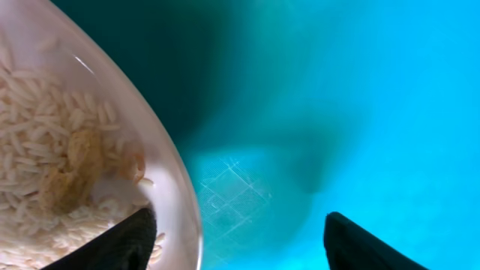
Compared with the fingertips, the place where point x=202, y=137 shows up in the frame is higher.
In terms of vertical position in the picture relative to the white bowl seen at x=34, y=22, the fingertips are further down.
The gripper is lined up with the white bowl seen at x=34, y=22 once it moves 5.7 cm to the left and 7.1 cm up.
